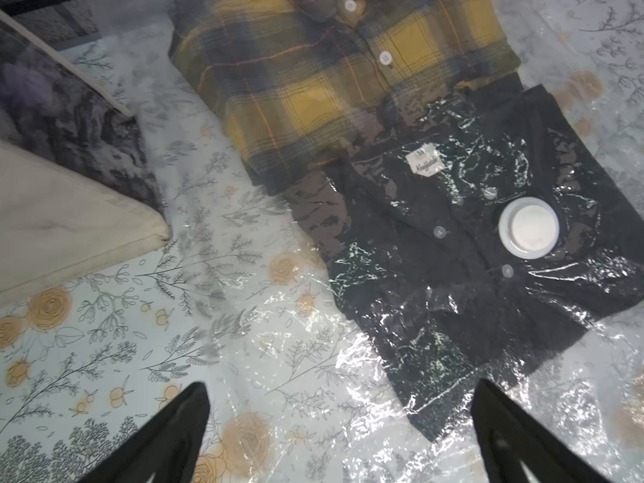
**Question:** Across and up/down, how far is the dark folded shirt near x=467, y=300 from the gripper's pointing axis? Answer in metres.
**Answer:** 0.117 right / 0.065 down

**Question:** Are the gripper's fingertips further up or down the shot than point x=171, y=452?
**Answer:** up

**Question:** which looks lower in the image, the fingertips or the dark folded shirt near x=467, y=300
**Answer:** the fingertips

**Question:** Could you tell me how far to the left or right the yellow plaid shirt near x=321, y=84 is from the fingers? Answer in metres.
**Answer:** 0.013 left

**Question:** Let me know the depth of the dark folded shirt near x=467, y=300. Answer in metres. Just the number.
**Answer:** 0.239

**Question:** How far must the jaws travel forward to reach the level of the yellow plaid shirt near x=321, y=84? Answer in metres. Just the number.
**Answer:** 0.226

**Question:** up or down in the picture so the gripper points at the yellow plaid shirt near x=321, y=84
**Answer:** up

